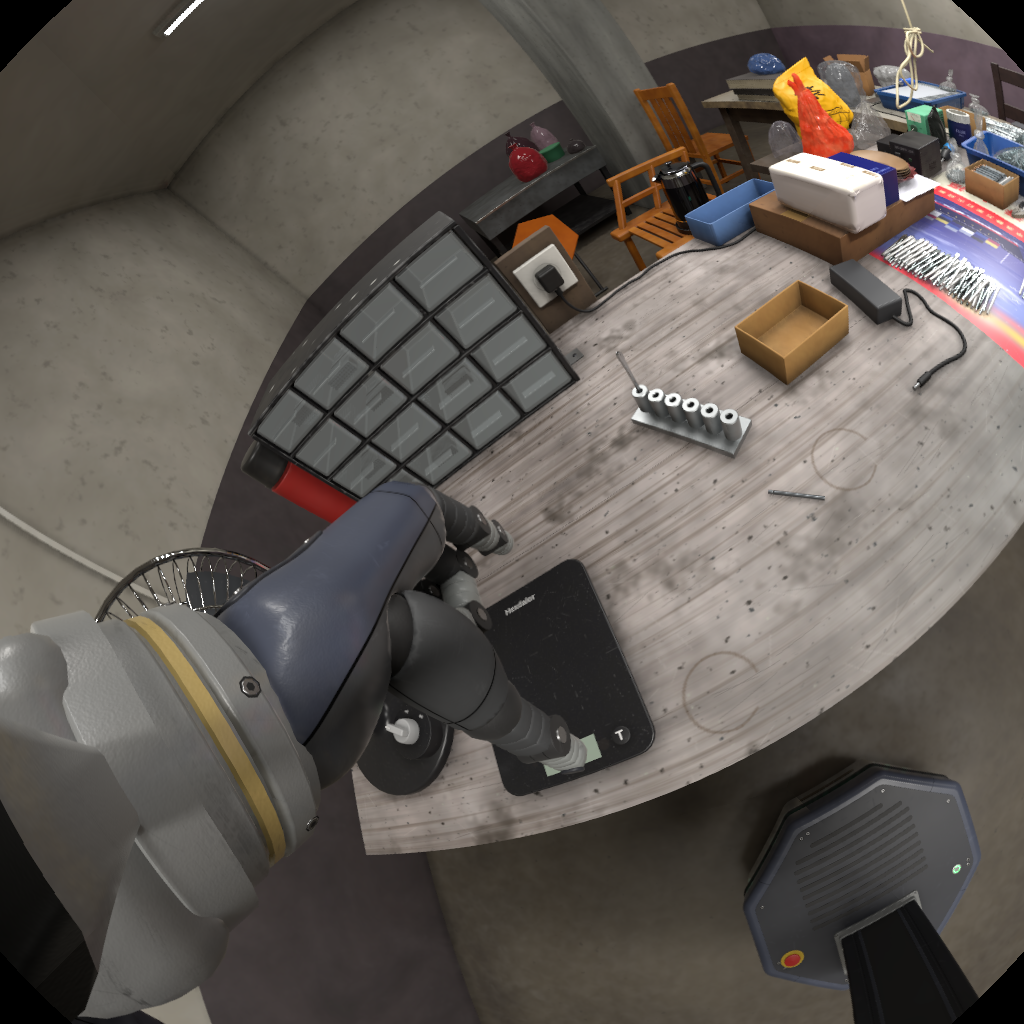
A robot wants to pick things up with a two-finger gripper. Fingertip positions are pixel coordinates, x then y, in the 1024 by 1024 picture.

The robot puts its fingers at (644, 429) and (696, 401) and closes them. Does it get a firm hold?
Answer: Yes

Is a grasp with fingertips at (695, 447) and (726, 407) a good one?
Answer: Yes

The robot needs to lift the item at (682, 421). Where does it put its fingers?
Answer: [[685, 447], [731, 407]]

